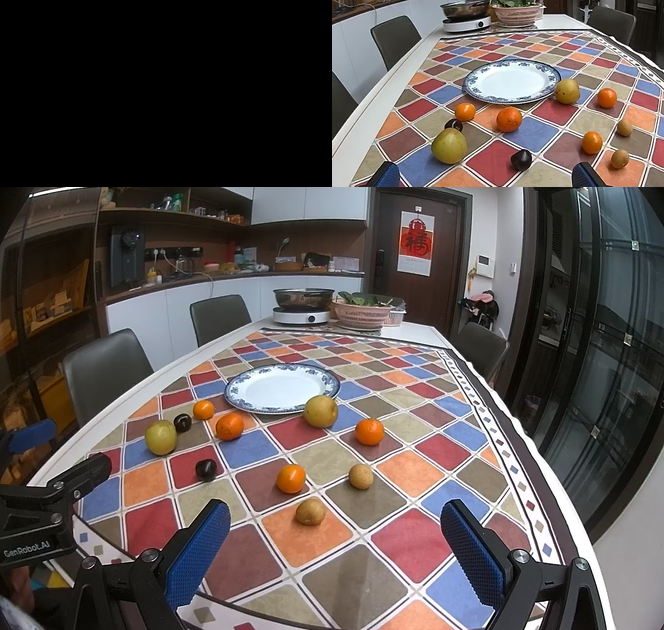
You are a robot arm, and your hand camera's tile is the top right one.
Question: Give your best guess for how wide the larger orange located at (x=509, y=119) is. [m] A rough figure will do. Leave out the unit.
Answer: 0.04

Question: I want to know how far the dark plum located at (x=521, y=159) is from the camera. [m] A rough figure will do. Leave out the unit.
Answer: 0.25

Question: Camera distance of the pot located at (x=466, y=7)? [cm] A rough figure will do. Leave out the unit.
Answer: 90

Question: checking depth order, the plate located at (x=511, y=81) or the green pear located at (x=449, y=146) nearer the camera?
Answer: green pear

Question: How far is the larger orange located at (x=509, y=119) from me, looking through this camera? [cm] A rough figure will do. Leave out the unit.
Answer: 31

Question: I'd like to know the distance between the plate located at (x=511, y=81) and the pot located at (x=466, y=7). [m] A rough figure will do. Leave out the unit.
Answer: 0.60

